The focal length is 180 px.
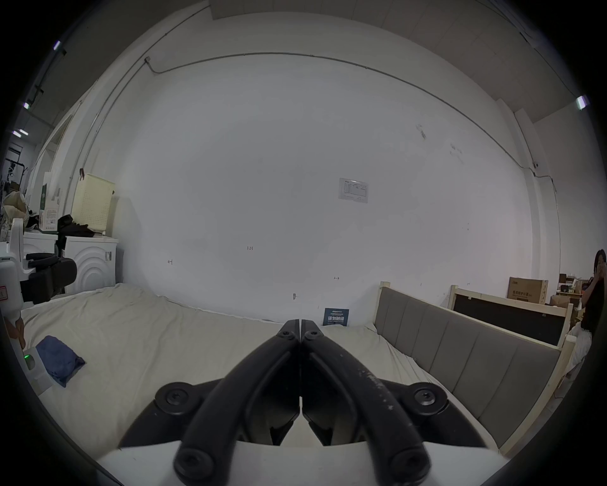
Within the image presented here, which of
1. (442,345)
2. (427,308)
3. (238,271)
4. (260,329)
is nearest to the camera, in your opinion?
(442,345)

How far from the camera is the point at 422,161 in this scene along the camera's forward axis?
1295mm

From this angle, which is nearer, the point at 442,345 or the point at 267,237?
the point at 442,345

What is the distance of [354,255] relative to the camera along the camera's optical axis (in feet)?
3.971

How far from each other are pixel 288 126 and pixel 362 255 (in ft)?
3.695

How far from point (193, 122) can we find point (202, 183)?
657 millimetres

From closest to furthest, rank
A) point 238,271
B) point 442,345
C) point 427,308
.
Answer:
point 442,345 → point 427,308 → point 238,271

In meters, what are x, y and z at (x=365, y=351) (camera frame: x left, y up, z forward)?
(-0.307, -0.532, 0.749)

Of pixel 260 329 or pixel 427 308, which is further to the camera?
pixel 260 329

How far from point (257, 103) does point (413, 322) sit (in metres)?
1.881

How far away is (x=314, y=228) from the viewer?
47.19 inches

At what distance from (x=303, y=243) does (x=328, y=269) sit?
240 millimetres

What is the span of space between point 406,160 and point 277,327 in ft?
5.338

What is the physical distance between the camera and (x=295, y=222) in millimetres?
1190

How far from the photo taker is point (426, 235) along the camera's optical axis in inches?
49.66

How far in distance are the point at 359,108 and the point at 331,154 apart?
63.2 cm

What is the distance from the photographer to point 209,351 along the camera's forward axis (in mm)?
596

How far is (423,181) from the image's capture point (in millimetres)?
1284

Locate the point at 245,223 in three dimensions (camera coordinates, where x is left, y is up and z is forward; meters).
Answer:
(0.393, 0.132, 1.162)

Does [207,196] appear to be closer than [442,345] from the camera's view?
No

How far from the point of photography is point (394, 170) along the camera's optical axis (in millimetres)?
1264

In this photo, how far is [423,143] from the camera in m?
1.308

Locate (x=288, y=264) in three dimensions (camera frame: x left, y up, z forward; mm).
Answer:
(100, -135, 1177)
